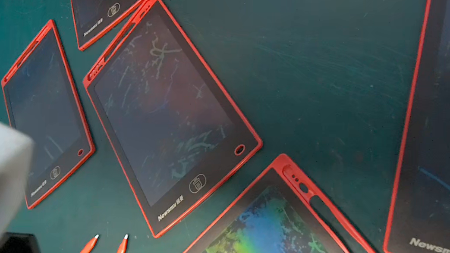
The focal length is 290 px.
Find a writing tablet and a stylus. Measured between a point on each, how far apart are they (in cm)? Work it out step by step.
Writing tablet: pixel (184, 137), depth ~ 29.8 cm
Stylus: pixel (123, 245), depth ~ 31.7 cm
Difference across the image ~ 12.8 cm
Depth difference = 31.7 - 29.8 = 1.9 cm
Distance = sqrt(difference across the image**2 + depth difference**2) = sqrt(12.8**2 + 1.9**2) = 12.9 cm
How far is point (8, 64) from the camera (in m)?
0.484
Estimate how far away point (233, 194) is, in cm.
26.6
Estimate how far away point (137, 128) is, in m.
0.329
